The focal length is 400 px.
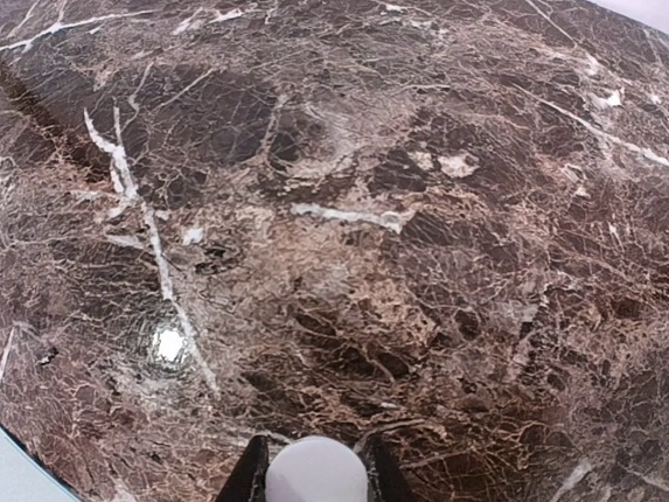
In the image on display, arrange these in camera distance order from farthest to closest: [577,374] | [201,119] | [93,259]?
[201,119], [93,259], [577,374]

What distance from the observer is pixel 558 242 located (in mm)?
141

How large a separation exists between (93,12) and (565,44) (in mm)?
320

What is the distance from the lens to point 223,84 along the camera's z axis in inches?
7.05

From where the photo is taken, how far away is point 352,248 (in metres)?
0.145

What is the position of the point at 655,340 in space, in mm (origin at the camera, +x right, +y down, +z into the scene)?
(130, 36, 123)

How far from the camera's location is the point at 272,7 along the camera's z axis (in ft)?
0.660

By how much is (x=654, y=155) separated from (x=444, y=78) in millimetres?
116

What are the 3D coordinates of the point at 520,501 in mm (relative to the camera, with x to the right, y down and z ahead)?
(64, 84, 108)

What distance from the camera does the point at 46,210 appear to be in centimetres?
16.0

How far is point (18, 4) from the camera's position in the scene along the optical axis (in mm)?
260

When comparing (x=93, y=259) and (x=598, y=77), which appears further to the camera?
(x=598, y=77)

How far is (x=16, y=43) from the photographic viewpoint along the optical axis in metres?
0.226

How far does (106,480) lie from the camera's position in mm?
115

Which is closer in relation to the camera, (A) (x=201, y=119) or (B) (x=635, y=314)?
(B) (x=635, y=314)

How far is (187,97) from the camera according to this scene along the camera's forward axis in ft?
0.584

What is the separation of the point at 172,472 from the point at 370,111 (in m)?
0.164

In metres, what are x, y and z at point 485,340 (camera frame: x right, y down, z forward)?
(0.052, 0.031, 0.130)

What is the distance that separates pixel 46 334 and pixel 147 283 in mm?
56

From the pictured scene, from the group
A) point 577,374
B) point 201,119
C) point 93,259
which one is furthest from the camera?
point 201,119

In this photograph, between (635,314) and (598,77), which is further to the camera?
(598,77)

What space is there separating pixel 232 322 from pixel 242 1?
7.52 inches
